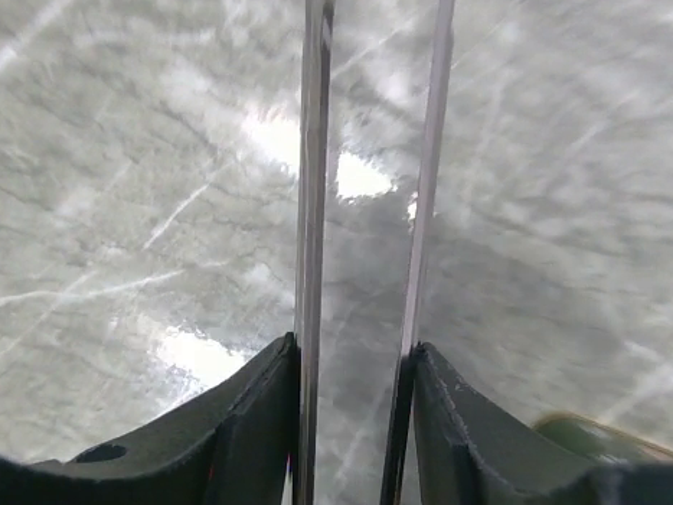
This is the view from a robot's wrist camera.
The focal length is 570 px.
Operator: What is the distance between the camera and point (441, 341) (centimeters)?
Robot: 19.7
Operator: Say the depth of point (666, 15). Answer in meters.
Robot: 0.187
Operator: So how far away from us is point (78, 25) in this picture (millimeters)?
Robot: 199
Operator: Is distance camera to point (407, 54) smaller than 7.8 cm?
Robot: no
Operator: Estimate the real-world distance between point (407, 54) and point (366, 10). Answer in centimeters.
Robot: 2.0
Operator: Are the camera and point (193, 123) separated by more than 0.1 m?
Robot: yes
